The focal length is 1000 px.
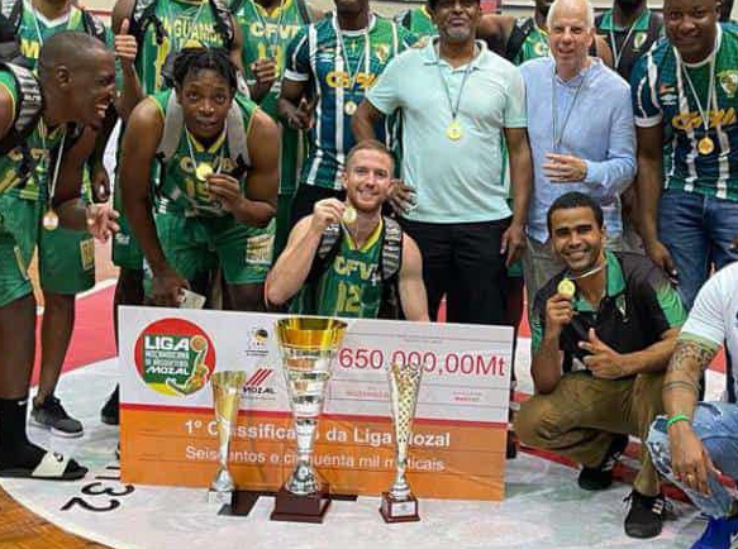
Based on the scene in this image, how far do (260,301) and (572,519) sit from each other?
1.51m

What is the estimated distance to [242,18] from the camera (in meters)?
4.75

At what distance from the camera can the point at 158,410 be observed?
3532 millimetres

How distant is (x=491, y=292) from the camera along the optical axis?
3.88 m

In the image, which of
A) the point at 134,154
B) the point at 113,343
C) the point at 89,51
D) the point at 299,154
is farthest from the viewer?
the point at 113,343

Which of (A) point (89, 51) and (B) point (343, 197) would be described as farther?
(B) point (343, 197)

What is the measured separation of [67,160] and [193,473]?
1.23m

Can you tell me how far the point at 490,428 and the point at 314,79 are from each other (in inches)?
70.8

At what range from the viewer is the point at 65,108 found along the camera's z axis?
3.18 metres

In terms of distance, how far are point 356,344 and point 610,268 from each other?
3.06 feet

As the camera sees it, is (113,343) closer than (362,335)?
No

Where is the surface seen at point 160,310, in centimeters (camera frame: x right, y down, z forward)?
(-70, 12, 346)

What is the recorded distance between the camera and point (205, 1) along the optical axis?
15.0ft

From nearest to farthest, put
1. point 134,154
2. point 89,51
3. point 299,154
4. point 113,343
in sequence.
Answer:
point 89,51 < point 134,154 < point 299,154 < point 113,343

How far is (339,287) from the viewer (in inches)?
145

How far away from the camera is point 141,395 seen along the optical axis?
3527 mm

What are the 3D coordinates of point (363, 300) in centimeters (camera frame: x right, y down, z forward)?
(-2, 10, 369)

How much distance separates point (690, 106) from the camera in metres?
3.68

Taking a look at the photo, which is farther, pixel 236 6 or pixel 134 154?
pixel 236 6

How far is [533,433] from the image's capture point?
3.58m

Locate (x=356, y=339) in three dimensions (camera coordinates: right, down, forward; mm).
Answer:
(-40, 221, 3403)

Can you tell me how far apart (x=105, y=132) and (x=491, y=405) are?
195 cm

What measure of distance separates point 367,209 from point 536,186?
79 centimetres
